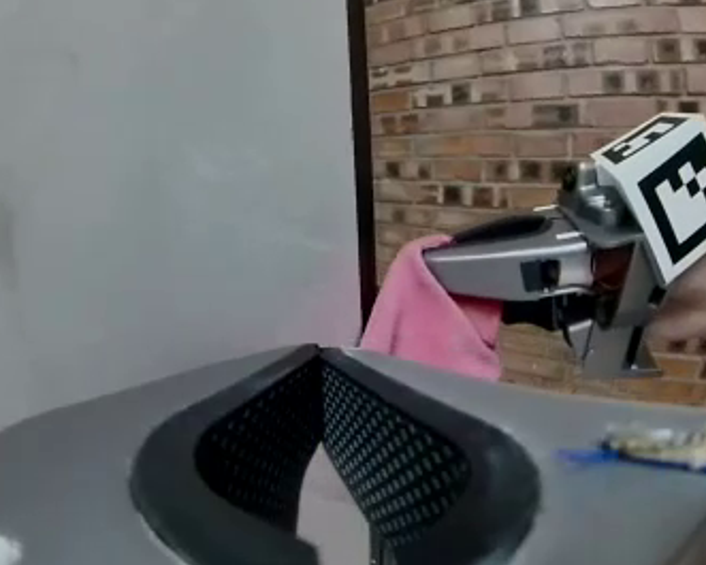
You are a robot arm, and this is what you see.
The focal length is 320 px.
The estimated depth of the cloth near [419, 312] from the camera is 21.1 cm.
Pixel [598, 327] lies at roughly 19.1 cm from the camera.
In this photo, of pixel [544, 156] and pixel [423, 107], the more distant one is pixel [423, 107].
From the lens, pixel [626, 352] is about 19.4 cm away.
